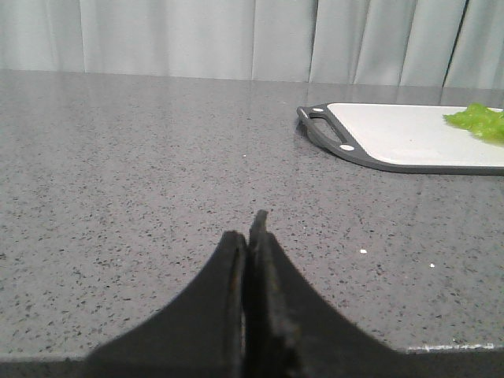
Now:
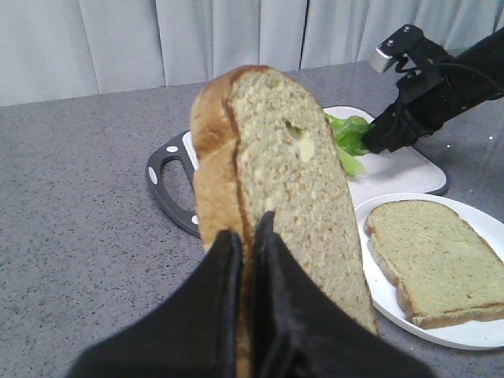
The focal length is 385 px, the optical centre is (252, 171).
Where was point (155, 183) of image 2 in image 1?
[306, 117]
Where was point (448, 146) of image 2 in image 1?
out of view
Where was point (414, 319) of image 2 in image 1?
out of view
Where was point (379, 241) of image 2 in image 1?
out of view
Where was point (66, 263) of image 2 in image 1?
[225, 154]
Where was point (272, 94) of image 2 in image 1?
out of view
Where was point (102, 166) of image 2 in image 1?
[254, 113]
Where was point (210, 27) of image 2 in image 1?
[361, 33]
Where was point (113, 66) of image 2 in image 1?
[268, 56]
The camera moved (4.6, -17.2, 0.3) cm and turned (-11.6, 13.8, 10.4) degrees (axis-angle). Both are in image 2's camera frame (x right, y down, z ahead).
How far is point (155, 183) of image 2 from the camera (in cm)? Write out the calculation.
Match in image 1: (306, 117)
Lens distortion: small
Corrected for the turn = (306, 117) rotated by (11.6, -13.8, -10.4) degrees = (195, 33)
Shift in y = 33 - 183 = -150 px
Pixels from centre = 33 - 171 = -138 px
Depth = (focal length × move down - pixels from centre × move ahead) / shift = (385 × (-17.2) - (-138) × 0.3) / (-150) = (-6622 - (-41.4)) / (-150) = -6580.6 / (-150) = 43.9 cm
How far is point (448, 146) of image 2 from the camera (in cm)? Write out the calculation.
Match in image 1: out of view, so can't triangulate
Estimated depth ≈ 56.3 cm
